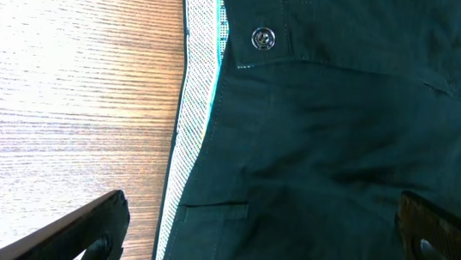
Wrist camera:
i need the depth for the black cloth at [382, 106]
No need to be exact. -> Depth: 230 mm.
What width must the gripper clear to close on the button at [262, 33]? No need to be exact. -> Just about 16 mm.
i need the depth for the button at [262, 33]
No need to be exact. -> 191 mm or so.
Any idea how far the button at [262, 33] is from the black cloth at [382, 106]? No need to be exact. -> About 118 mm.
